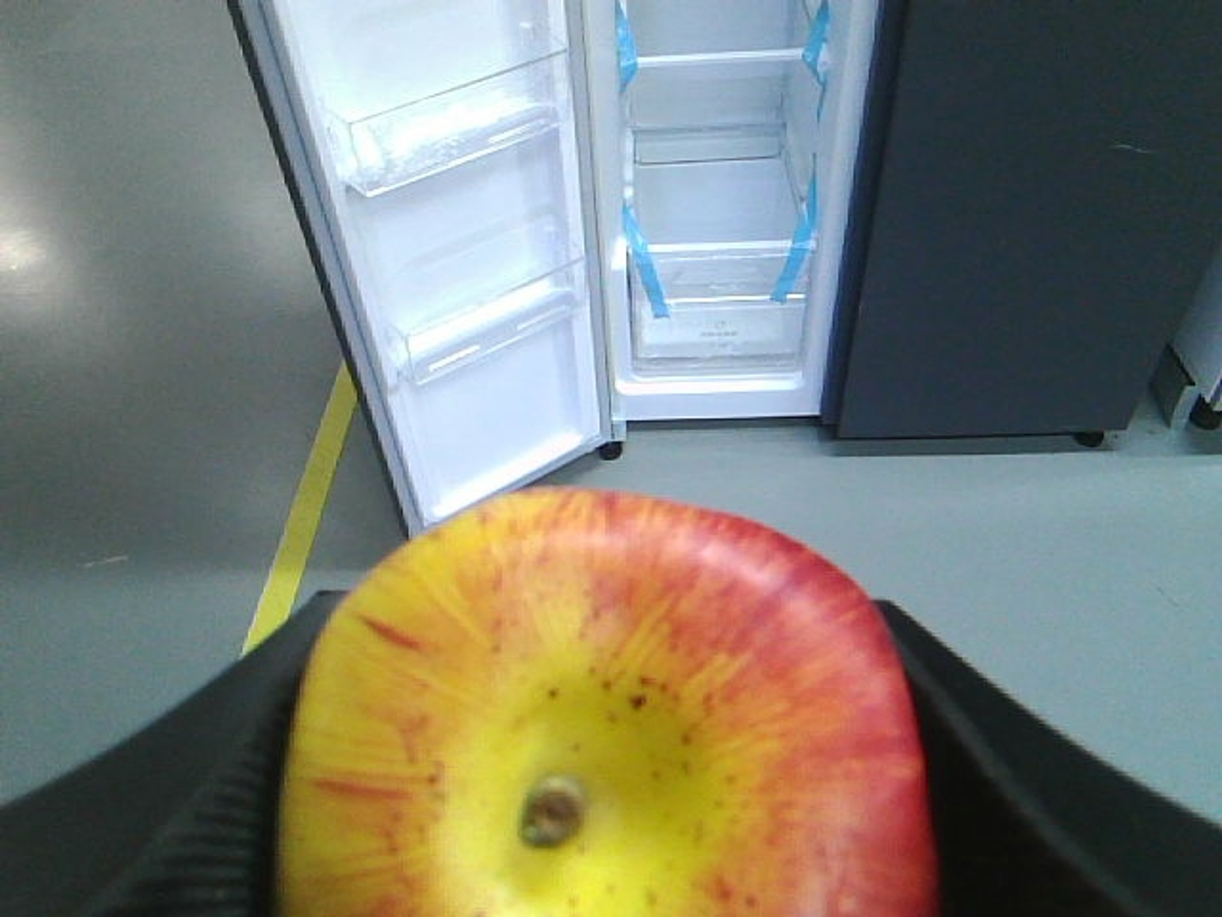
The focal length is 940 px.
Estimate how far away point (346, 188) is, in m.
1.041
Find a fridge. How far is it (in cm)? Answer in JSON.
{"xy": [575, 205], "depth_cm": 125.0}
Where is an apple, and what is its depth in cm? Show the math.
Pixel: (592, 702)
Opposite edges: (298, 703), (909, 703)
Size in the image = 909 - 298 = 611 px
Real size ~ 6.1 cm
Distance = focal length * real size / size in the image = 940 * 6.1 / 611 = 9.4 cm
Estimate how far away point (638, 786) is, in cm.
8.9
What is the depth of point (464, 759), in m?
0.088
